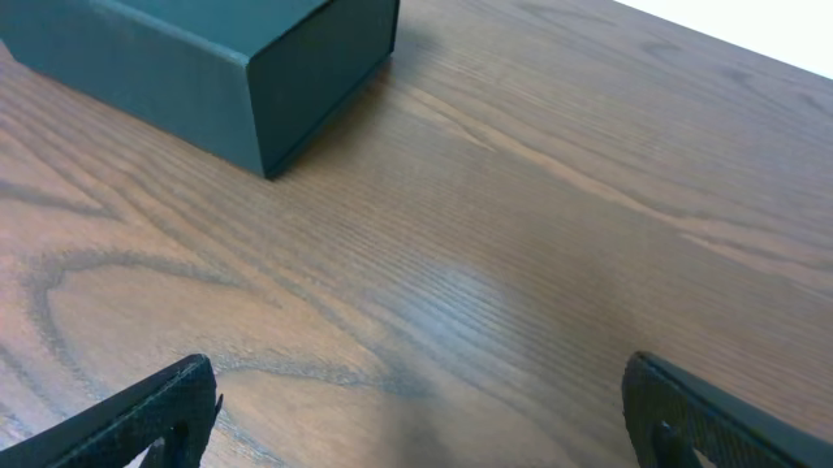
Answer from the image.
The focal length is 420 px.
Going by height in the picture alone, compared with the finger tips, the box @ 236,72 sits higher.
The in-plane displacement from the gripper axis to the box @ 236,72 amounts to 87 mm to the left and 57 mm up.
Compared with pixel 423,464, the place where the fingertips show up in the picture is higher.
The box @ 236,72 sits 205 mm from the camera.
